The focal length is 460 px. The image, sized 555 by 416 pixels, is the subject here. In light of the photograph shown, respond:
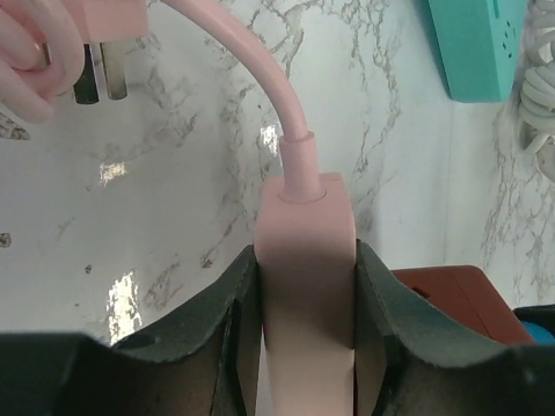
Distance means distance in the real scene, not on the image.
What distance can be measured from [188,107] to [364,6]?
109 mm

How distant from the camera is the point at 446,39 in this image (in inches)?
9.39

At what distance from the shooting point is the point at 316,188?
0.127 metres

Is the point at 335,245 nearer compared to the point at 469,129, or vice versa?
the point at 335,245

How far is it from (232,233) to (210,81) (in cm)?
6.2

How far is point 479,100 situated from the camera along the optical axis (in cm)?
26.0

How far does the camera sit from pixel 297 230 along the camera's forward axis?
11.9 centimetres

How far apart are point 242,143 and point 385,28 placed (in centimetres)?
10.5

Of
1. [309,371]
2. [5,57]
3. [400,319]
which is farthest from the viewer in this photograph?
[309,371]

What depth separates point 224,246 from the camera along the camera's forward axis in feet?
0.625

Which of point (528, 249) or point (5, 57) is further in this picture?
point (528, 249)

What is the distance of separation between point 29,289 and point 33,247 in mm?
13

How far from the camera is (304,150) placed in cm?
11.9

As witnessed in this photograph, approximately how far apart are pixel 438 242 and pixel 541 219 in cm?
16.2

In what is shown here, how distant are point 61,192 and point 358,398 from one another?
4.45 inches

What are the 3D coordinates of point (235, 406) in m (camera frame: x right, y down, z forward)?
(-0.009, 0.042, 0.098)

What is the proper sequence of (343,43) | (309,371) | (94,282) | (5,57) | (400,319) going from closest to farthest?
(400,319), (5,57), (309,371), (94,282), (343,43)

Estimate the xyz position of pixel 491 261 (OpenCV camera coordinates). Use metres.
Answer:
(0.164, 0.041, 0.337)

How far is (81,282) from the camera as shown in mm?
159

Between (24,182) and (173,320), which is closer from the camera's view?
(173,320)

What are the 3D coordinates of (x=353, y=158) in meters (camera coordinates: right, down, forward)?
(0.039, -0.025, 0.230)

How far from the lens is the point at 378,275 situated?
11.2 centimetres

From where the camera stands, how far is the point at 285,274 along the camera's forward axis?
0.402ft
